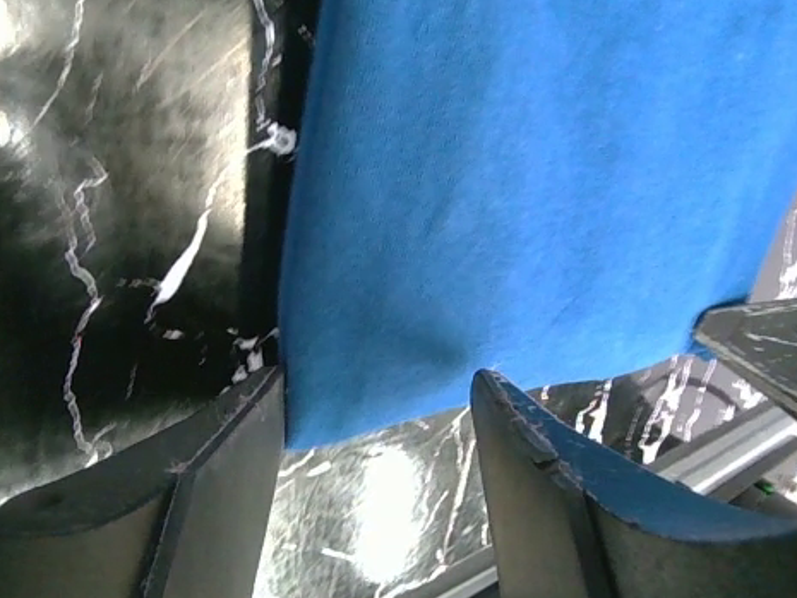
Input: What's the fingertip-to-target distance if the target is the blue cloth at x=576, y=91 in metres? No need to be exact.
Output: 0.09 meters
